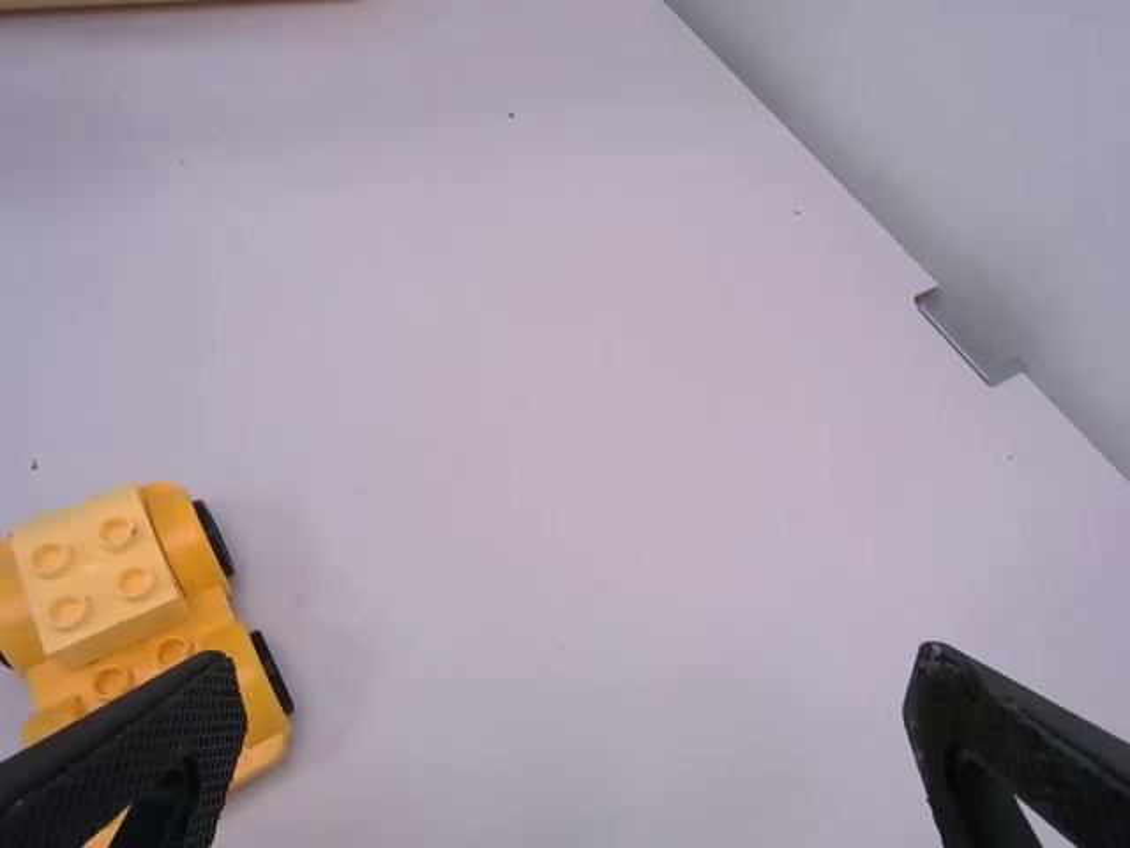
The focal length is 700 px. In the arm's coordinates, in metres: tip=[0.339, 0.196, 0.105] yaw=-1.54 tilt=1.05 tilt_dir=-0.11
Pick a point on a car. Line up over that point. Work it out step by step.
Car: pixel (110, 592)
Where the gripper would land: (464, 796)
Gap right in the picture ≈ -0.101 m
Gap up in the picture ≈ 0.041 m
Picture right, in the arm's axes = (cos(yaw), sin(yaw)) = (cos(-1.54), sin(-1.54)) = (0.031, -1.000)
Picture up, in the arm's axes = (-sin(yaw), cos(yaw)) = (1.000, 0.031)
Move = gap right × picture right + gap up × picture up = -0.101 × (0.031, -1.000) + 0.041 × (1.000, 0.031) = (0.038, 0.102) m
Target = tip + move = (0.339, 0.196) + (0.038, 0.102) = (0.377, 0.298) m
Distance to move = √(0.038² + 0.102²) = 0.109 m
Lined up before moving (within 0.02 m)? 0.109 ≥ 0.02, so no
